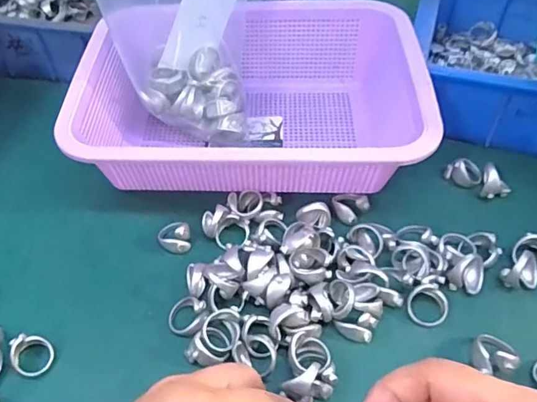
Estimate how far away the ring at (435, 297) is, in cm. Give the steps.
Edge pixels: (427, 283), (427, 328)
Actual span ≈ 2.8 cm
Apparent span = 328 - 283 = 45 px
Focal length ≈ 490 px
Distance from the camera = focal length × actual span / apparent span = 490 × 2.8 / 45 = 30.5 cm
